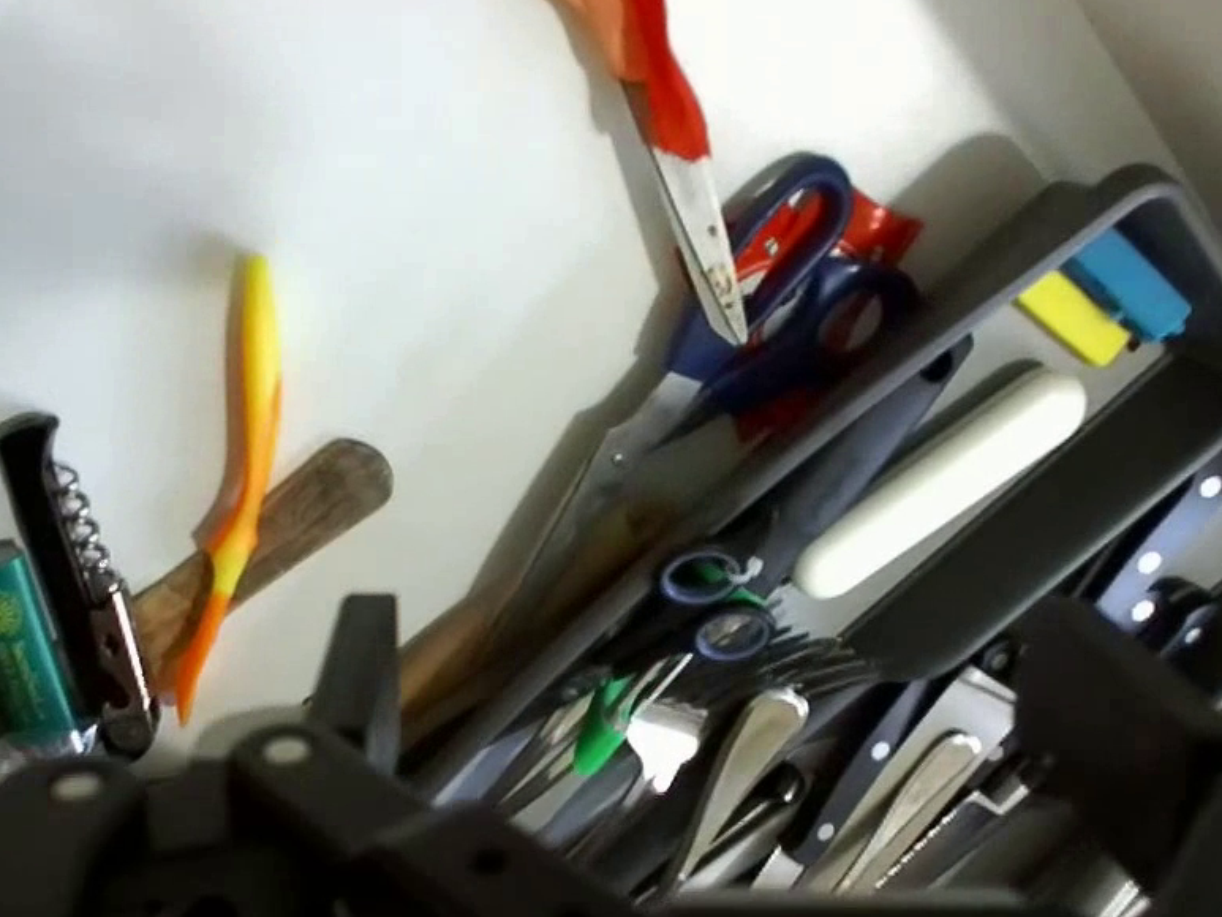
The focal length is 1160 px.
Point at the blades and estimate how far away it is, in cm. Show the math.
Position in the image: (691, 225)
Edges: (676, 155), (737, 348)
Apparent size = √((737 - 676)² + (348 - 155)²) = 202 px
Physical size ≈ 6.2 cm
Distance from the camera = focal length × physical size / apparent size = 1160 × 6.2 / 202 = 35.6 cm
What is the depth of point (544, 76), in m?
0.338
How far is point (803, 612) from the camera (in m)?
0.427
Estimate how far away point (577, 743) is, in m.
0.400
